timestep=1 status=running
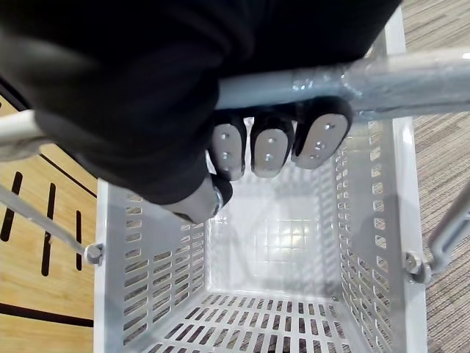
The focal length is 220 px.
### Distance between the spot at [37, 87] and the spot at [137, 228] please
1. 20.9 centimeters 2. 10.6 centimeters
1.

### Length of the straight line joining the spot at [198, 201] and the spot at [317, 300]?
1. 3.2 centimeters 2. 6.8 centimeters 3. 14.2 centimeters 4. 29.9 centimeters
4.

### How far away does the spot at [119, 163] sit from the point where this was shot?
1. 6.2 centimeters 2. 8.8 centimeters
1.

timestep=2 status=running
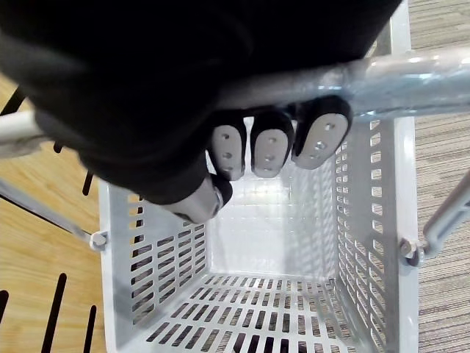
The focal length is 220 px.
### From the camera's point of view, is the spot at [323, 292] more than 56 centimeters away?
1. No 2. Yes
1.

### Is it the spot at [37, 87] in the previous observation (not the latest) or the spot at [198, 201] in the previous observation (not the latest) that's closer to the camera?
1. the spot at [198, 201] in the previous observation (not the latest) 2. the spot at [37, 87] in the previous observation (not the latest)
2.

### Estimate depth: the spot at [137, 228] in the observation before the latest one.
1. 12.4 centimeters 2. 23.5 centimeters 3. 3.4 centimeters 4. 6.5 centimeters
2.

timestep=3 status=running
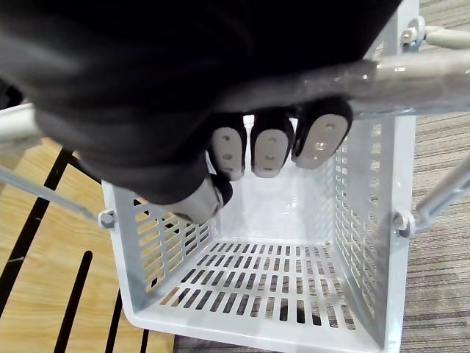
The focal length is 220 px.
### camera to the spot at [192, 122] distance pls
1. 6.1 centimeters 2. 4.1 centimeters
1.

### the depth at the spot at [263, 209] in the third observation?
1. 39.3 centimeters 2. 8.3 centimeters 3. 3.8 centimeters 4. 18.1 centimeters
1.

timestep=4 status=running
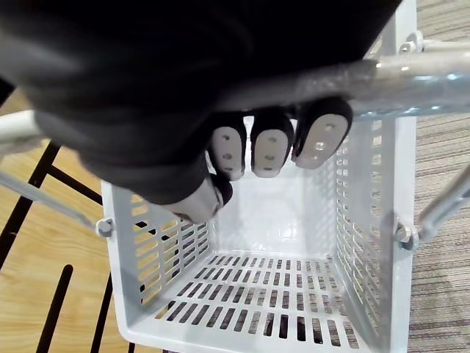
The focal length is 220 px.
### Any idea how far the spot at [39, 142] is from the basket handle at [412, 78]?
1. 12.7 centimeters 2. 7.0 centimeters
1.

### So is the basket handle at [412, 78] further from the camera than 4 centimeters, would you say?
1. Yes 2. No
1.

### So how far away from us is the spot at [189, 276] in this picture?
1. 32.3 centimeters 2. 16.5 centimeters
1.

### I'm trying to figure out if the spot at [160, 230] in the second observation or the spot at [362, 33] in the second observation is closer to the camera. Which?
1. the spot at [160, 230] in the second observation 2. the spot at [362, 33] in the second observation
2.

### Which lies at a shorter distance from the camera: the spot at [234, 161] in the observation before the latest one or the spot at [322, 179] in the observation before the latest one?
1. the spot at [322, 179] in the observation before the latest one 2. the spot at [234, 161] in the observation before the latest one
2.

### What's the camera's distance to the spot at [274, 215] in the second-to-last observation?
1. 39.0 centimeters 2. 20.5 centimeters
1.

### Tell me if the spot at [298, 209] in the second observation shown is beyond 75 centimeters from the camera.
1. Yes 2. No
2.

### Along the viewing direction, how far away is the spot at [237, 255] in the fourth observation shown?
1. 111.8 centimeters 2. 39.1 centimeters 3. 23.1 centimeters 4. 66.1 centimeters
2.

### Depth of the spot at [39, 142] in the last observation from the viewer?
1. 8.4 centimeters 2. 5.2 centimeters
1.

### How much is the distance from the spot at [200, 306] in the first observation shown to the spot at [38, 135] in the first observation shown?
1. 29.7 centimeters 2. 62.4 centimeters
1.

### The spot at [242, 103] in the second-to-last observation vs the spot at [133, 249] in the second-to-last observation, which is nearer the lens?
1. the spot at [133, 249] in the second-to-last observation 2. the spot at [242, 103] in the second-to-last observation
2.

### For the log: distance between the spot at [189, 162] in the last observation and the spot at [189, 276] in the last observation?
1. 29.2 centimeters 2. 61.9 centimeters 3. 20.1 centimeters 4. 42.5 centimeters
1.

